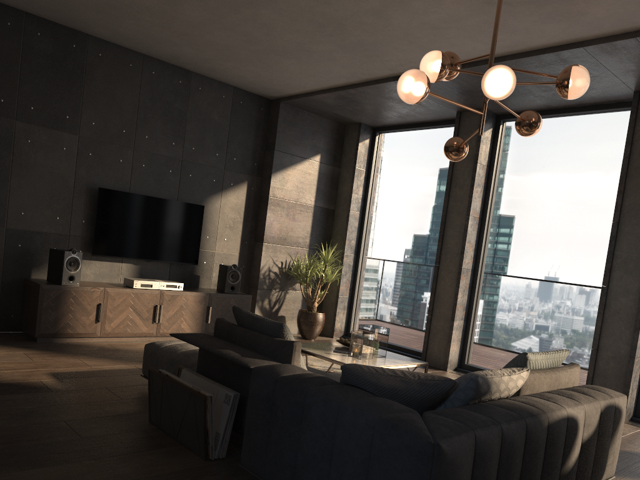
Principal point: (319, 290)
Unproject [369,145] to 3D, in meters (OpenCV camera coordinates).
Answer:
(0.70, -2.04, 7.74)

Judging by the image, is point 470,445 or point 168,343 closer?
point 470,445

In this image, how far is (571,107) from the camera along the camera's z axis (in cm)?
575

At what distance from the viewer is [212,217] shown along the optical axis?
681 centimetres

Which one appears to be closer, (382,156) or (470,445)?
(470,445)

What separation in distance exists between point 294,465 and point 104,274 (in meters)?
4.31

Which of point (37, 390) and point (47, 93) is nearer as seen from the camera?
point (37, 390)

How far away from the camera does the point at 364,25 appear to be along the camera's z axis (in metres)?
4.52

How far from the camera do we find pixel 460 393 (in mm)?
2475

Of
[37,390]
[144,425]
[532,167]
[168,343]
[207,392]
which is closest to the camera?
[207,392]

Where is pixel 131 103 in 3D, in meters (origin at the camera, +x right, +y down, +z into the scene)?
(-2.03, -2.02, 5.95)

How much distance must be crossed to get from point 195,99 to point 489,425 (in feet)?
18.0

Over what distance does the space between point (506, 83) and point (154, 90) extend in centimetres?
431

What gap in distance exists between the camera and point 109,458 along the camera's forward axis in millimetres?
2811

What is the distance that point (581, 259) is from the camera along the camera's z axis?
563cm

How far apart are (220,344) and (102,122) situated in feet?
12.3

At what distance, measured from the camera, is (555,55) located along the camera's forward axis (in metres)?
4.50

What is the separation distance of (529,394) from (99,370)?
10.7 ft

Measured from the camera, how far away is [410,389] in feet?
8.07

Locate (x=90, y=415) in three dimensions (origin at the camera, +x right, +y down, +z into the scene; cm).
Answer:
(-141, 77, 340)

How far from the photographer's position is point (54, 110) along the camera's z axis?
545 centimetres

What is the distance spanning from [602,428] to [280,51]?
4.32m

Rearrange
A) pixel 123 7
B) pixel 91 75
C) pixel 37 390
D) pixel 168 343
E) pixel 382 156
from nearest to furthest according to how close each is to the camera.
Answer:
1. pixel 37 390
2. pixel 168 343
3. pixel 123 7
4. pixel 91 75
5. pixel 382 156
